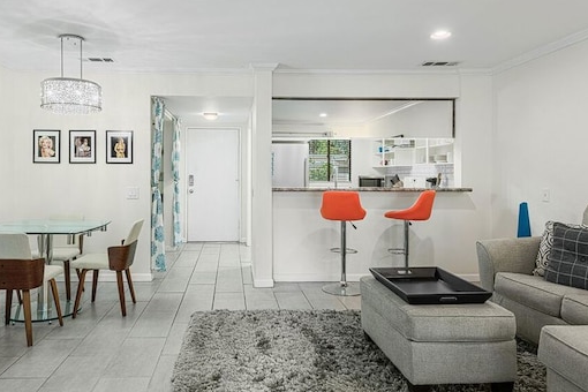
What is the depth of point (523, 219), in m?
4.50
